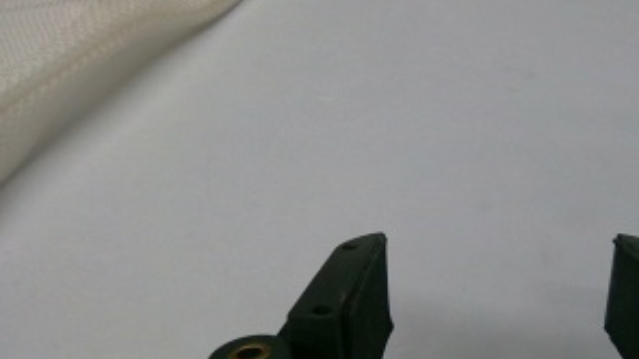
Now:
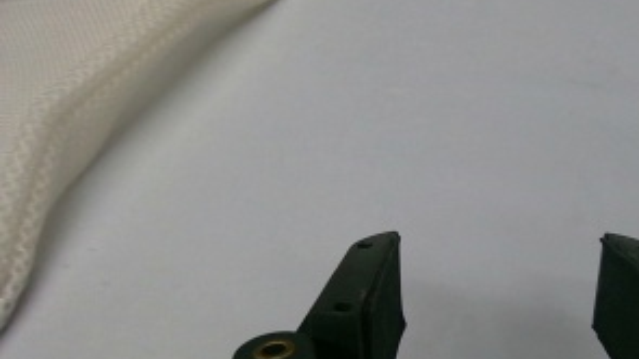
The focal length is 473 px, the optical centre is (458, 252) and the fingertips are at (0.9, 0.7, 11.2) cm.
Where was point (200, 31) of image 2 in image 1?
[135, 46]
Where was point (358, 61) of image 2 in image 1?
[295, 74]
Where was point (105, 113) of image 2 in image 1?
[29, 121]
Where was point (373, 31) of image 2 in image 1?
[312, 46]
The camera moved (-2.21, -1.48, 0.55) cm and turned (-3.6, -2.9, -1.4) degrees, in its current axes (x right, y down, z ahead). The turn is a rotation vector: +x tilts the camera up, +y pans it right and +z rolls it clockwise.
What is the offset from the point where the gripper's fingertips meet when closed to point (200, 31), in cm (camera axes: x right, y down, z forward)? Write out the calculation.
In image 1: (135, 46)
Lens distortion: small
Corrected for the turn = (135, 46) rotated by (3.6, 2.9, 1.4) degrees = (165, 9)
Shift in x = 165 - 200 = -35 px
Pixels from centre = 165 - 458 = -293 px
Depth = (focal length * move right - pixels from centre * move ahead) / shift = (473 * (-2.21) - (-293) * 0.55) / (-35) = (-1045.33 - (-161.15)) / (-35) = -884.18 / (-35) = 25.3 cm
Right of the camera: about -13.9 cm
Down from the camera: about -12.0 cm
From the fingertips = (right, down, depth) - fingertips = (-13.9, -12.0, 25.3) - (0.9, 0.7, 11.2) = (-14.8, -12.7, 14.1) cm
Would the fingertips close on that exact spot? no
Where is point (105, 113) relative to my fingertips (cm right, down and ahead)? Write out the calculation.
In image 1: (29, 121)
Lens distortion: small
Corrected for the turn = (29, 121) rotated by (3.6, 2.9, 1.4) degrees = (66, 85)
Shift in x = 66 - 105 = -39 px
Pixels from centre = 66 - 458 = -392 px
Depth = (focal length * move right - pixels from centre * move ahead) / shift = (473 * (-2.21) - (-392) * 0.55) / (-39) = (-1045.33 - (-215.6)) / (-39) = -829.73 / (-39) = 21.3 cm
Right of the camera: about -16.1 cm
Down from the camera: about -6.4 cm
From the fingertips = (right, down, depth) - fingertips = (-16.1, -6.4, 21.3) - (0.9, 0.7, 11.2) = (-17.0, -7.1, 10.1) cm
Would the fingertips close on that exact spot? no
